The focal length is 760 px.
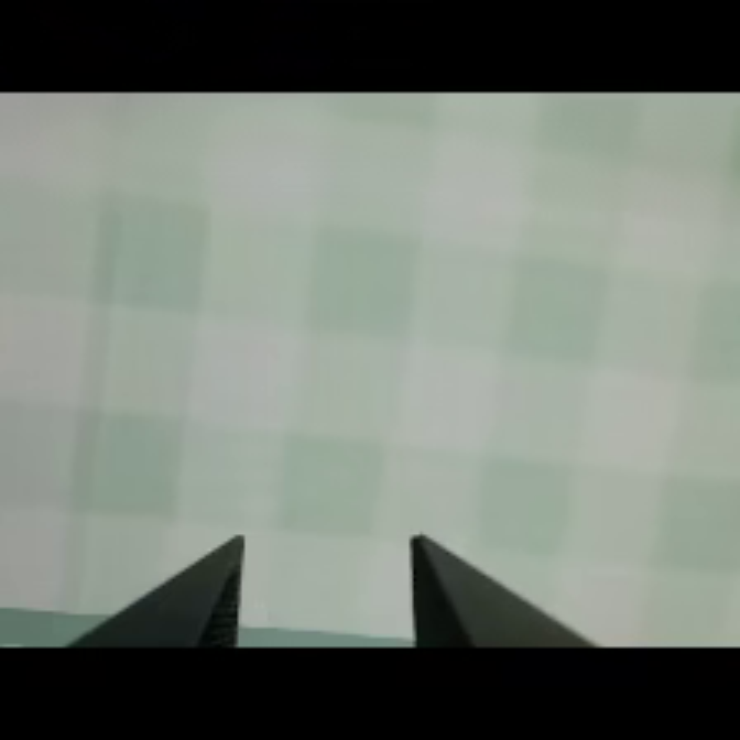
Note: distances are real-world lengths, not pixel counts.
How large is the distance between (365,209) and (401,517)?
0.413 feet

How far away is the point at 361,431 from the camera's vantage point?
31.0 cm

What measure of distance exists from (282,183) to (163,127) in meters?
0.049

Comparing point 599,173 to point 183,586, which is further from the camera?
point 599,173

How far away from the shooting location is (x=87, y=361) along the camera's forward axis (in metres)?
0.294

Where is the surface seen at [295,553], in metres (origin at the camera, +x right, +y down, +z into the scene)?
(-0.011, 0.059, 0.312)

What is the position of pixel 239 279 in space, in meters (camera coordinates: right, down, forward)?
(-0.032, -0.052, 0.297)

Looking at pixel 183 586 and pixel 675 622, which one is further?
pixel 675 622

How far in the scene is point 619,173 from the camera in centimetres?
30.8

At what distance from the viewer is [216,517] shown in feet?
1.006

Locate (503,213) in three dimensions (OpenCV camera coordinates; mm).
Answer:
(74, -80, 305)

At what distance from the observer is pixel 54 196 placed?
0.936ft

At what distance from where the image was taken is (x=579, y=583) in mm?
328

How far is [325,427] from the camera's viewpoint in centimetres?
30.8

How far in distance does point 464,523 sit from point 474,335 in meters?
0.079

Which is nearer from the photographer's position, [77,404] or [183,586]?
[183,586]

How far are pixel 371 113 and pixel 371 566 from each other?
0.598 ft

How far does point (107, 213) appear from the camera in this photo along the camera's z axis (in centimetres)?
28.8

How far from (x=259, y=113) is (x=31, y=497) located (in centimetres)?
17.3

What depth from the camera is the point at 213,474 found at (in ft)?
1.000

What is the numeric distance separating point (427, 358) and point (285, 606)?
0.118 metres
